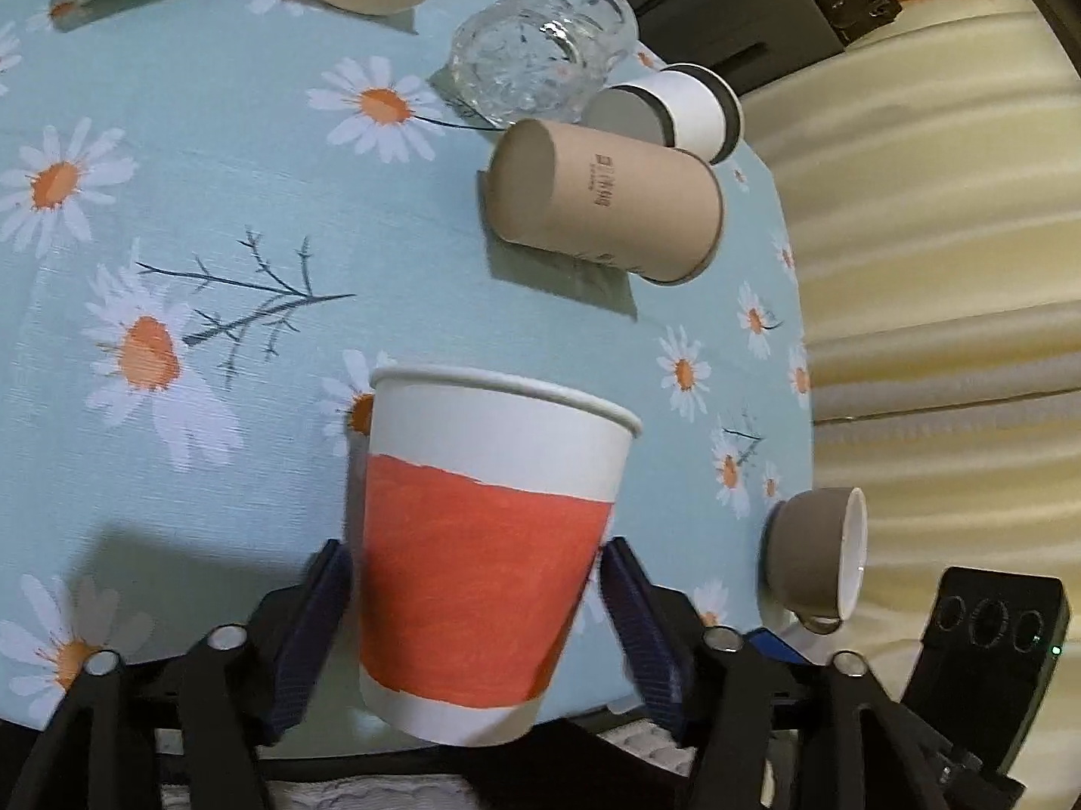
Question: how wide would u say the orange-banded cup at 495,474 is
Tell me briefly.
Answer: About 5.5 centimetres.

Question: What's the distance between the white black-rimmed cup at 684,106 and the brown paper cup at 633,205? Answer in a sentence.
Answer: I get 10.8 centimetres.

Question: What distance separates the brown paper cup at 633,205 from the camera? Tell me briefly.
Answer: Depth: 15.4 centimetres.

